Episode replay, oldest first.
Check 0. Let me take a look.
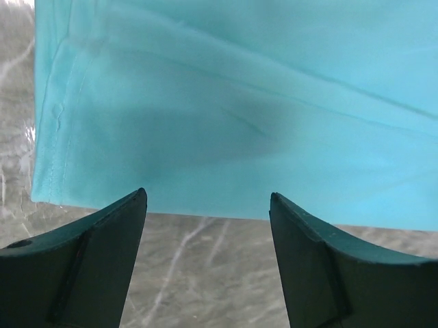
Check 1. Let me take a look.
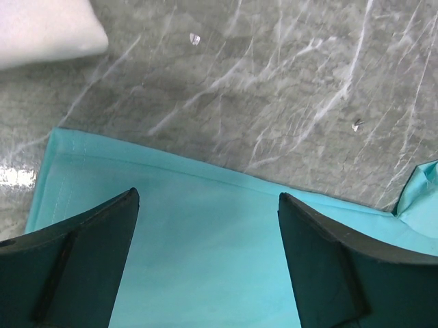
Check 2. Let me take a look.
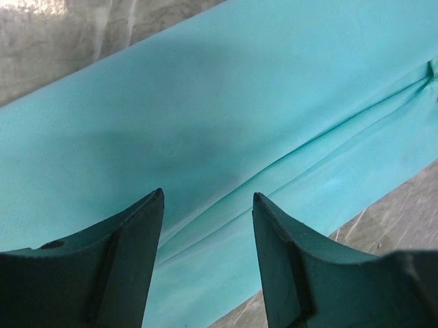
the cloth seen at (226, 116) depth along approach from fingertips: 5.4 cm
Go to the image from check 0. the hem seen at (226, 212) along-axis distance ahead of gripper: 2.5 cm
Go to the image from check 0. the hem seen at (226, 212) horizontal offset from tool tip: Right: 1.2 cm
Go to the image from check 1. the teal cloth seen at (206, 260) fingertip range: 9.4 cm
